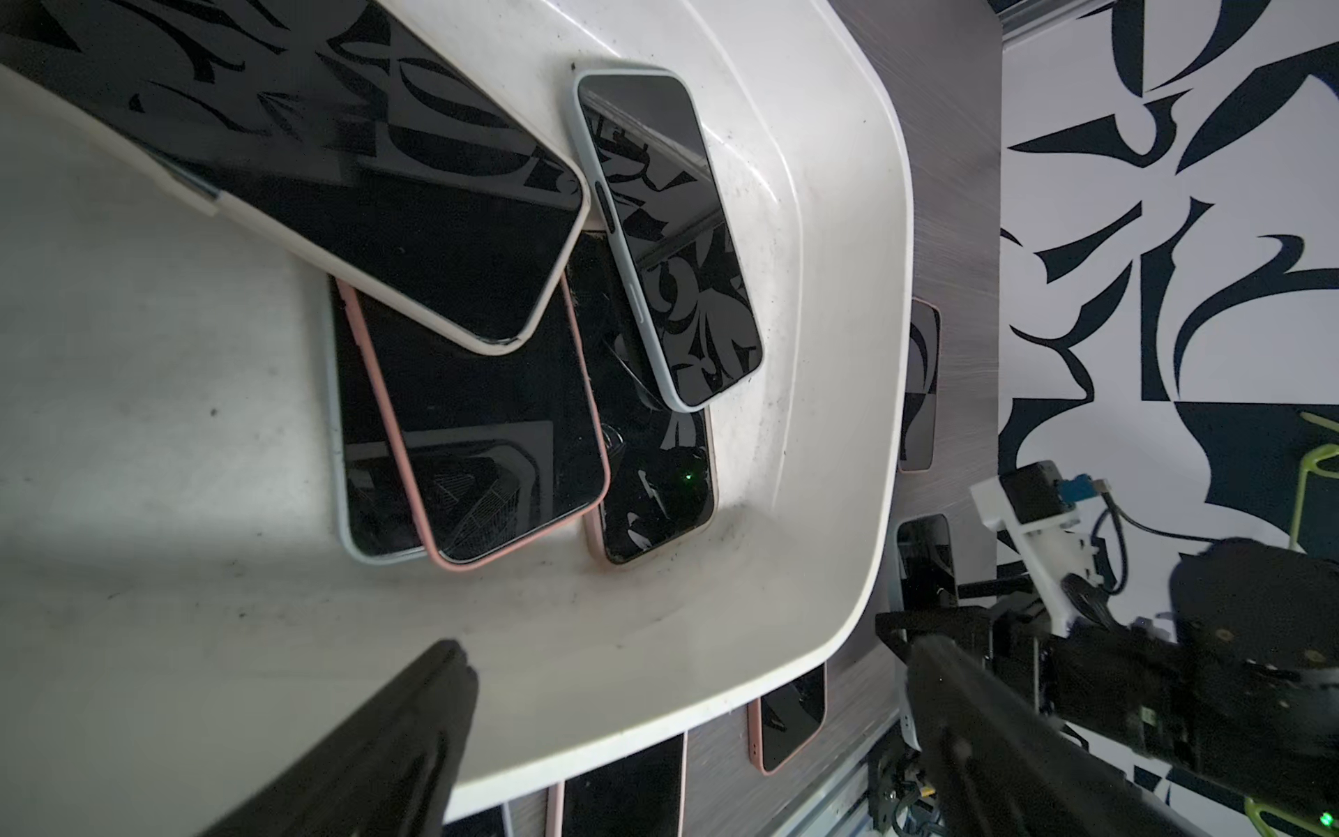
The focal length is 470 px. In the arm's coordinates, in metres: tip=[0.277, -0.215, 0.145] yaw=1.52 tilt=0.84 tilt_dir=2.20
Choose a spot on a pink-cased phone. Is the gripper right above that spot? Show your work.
Pink-cased phone: at (443, 562)
Spot straight below the gripper: (495, 556)
Offset right in the picture ≈ -0.017 m
Offset up in the picture ≈ 0.001 m
Picture right, in the arm's axes = (cos(yaw), sin(yaw)) = (cos(1.52), sin(1.52)) = (0.051, 0.999)
Picture up, in the arm's axes = (-sin(yaw), cos(yaw)) = (-0.999, 0.051)
Move = offset right · picture right + offset up · picture up = -0.017 · (0.051, 0.999) + 0.001 · (-0.999, 0.051) = (-0.002, -0.017) m
New position = tip + move = (0.277, -0.215) + (-0.002, -0.017) = (0.275, -0.232) m
Distance to move = √((-0.002)² + (-0.017)²) = 0.017 m
Lined up (within 0.02 m)? 0.017 < 0.02, so yes
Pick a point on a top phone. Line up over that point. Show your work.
Top phone: at (634, 117)
Spot straight below the gripper: (495, 556)
Offset right in the picture ≈ 0.065 m
Offset up in the picture ≈ 0.179 m
Picture right, in the arm's axes = (cos(yaw), sin(yaw)) = (cos(1.52), sin(1.52)) = (0.051, 0.999)
Picture up, in the arm's axes = (-sin(yaw), cos(yaw)) = (-0.999, 0.051)
Move = offset right · picture right + offset up · picture up = 0.065 · (0.051, 0.999) + 0.179 · (-0.999, 0.051) = (-0.176, 0.074) m
New position = tip + move = (0.277, -0.215) + (-0.176, 0.074) = (0.101, -0.141) m
Distance to move = √((-0.176)² + 0.074²) = 0.191 m
Already lined up (within 0.02 m)? 0.191 ≥ 0.02, so no
